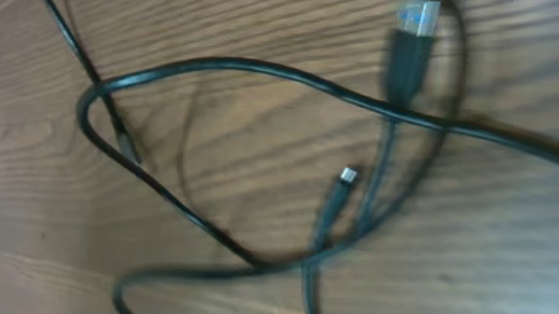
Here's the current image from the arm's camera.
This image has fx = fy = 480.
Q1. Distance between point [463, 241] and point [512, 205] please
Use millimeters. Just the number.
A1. 25

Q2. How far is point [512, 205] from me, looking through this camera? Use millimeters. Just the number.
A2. 170

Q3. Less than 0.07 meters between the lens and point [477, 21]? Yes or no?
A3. No.

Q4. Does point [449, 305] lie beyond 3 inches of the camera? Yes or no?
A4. Yes.

